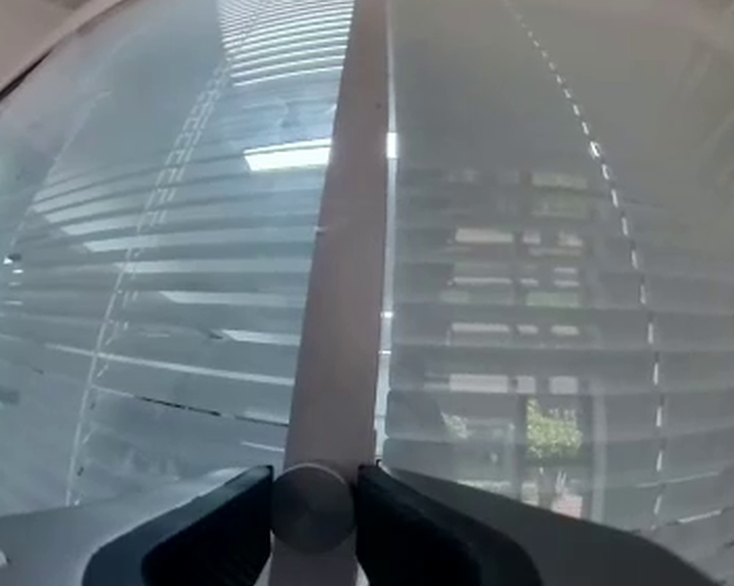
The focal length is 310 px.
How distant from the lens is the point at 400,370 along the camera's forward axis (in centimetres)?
15.5

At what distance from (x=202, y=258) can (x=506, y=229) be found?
0.189 m

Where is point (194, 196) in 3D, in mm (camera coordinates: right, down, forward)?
(-127, -75, 211)

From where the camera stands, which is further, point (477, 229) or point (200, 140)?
point (200, 140)

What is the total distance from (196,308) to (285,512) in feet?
0.423

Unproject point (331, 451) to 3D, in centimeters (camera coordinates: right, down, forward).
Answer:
(-1.2, 5.8, 10.7)

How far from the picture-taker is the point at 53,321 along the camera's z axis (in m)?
0.178

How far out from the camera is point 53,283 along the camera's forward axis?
0.635 feet

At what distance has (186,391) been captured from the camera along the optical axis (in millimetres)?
151

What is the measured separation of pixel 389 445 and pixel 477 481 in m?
0.046

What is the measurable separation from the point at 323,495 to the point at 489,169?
206mm

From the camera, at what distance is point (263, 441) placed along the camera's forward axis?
5.52 inches

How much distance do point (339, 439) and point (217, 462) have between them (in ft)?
0.258

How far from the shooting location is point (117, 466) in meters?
0.132

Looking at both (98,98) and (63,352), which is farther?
(98,98)

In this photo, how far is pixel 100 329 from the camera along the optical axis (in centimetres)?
16.9

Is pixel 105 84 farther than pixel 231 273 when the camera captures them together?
Yes

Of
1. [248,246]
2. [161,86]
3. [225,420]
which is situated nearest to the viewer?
[225,420]

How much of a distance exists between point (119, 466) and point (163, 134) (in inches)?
11.28

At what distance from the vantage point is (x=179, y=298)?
17.6cm

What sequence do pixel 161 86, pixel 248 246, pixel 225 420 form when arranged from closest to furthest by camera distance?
1. pixel 225 420
2. pixel 248 246
3. pixel 161 86

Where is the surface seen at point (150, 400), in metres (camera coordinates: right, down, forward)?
(-0.123, 0.062, 0.149)

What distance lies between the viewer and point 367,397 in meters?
0.114
